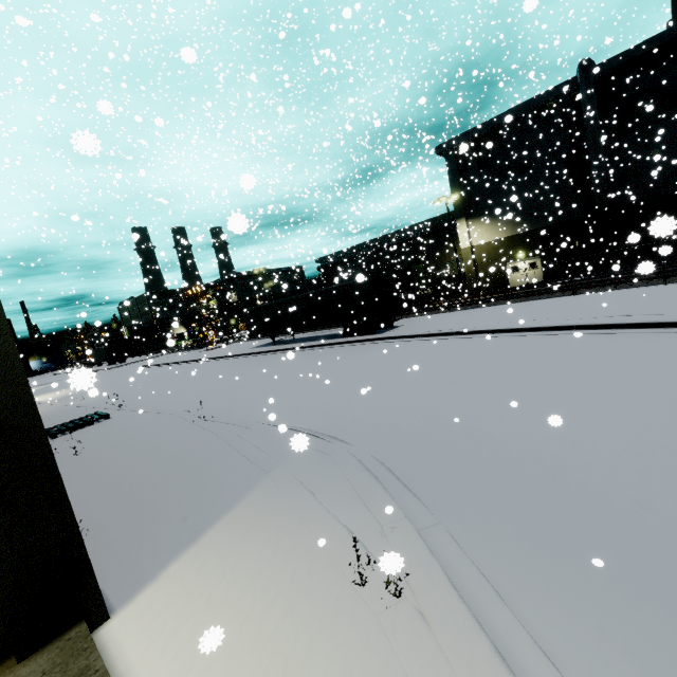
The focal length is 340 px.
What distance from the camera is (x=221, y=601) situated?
3484 mm

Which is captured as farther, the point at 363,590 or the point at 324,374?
the point at 324,374

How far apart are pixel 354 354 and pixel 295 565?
14.0 m

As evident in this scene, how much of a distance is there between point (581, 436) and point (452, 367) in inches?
223

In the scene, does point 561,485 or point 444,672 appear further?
point 561,485

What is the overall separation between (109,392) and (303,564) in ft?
88.4

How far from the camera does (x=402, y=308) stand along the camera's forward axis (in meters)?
36.5

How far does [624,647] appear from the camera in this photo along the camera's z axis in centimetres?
254

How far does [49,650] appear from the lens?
10.3ft

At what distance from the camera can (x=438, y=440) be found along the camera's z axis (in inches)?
251

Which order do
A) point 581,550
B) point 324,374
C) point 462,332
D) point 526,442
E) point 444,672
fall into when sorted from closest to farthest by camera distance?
1. point 444,672
2. point 581,550
3. point 526,442
4. point 324,374
5. point 462,332

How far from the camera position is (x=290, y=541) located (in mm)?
4145

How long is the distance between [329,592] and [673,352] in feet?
31.4

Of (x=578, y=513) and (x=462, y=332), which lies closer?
(x=578, y=513)

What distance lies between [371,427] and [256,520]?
3.55 m

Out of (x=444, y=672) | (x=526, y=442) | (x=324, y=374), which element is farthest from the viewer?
(x=324, y=374)

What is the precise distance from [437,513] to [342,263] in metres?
58.2

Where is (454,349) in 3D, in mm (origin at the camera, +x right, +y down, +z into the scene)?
(4636, 445, 13547)

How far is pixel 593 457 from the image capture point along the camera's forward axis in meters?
4.85

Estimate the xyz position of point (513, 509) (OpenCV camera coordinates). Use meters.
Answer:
(2.18, 2.13, 4.21)

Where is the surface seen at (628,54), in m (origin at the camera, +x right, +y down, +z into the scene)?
(21.19, -20.73, 24.70)

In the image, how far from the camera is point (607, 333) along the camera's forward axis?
10836 millimetres

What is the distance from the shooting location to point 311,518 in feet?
14.6
